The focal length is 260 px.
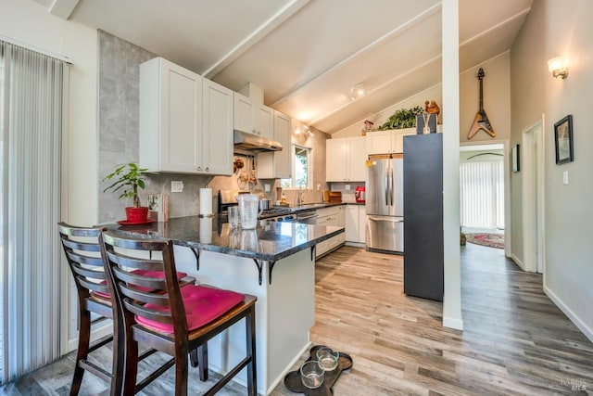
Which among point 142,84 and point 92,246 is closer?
point 92,246

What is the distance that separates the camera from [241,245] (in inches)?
52.6

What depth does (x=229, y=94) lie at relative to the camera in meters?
2.86

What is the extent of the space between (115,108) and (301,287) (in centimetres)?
208

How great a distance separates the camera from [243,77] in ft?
10.5

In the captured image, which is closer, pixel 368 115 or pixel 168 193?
pixel 168 193

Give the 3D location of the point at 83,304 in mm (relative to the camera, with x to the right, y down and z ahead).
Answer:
(-1149, 576, 1415)

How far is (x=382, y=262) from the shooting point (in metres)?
4.11

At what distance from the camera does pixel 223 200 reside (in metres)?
3.18

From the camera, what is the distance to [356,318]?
2.38 metres

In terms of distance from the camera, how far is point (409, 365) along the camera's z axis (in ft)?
5.73

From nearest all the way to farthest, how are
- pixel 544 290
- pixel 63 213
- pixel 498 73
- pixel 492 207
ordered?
1. pixel 63 213
2. pixel 544 290
3. pixel 498 73
4. pixel 492 207

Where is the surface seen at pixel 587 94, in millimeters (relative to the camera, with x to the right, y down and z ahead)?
(2298, -818, 2064)

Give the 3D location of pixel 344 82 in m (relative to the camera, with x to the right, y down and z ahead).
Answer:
(0.72, -1.75, 3.95)

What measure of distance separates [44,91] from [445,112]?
2.96 meters

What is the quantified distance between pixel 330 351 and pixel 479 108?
486cm

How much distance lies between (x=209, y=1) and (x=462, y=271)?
14.2 ft

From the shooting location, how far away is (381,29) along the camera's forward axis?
3049 mm

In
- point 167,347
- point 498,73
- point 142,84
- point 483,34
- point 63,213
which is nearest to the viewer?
point 167,347

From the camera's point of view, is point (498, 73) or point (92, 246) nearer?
point (92, 246)

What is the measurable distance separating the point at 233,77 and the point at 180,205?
1.65 metres

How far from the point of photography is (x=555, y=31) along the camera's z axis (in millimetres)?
2691

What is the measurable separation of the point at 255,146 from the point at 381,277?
2342 millimetres
